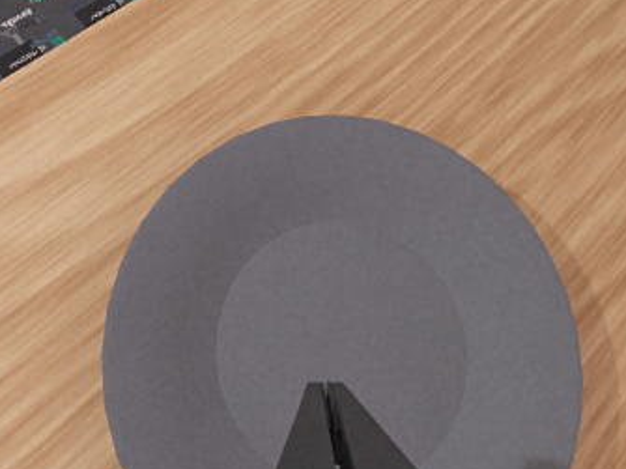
How do the spot at (15, 2) and the spot at (582, 462) compare, which is closer to the camera? Answer: The spot at (582, 462)
Guess how far the spot at (163, 348) is from the lens. Answer: 20.9 cm
What's the length of the vector from the spot at (163, 348) to the spot at (430, 141)? Answer: 14.5 cm
Which one is more distant from the lens: the spot at (451, 75) or the spot at (195, 443)? Answer: The spot at (451, 75)
Work out how far the spot at (195, 443) is from the plate at (350, 301). Answer: 8.6 cm
Okay, how far behind the spot at (187, 279) does the spot at (430, 141) sit? Answer: 3.4 cm
Find the distance between the plate at (350, 301) and the camera. Answer: 24.5 cm
Straight-line distance, the spot at (582, 462) to the spot at (451, 75)? Answer: 19.5 cm
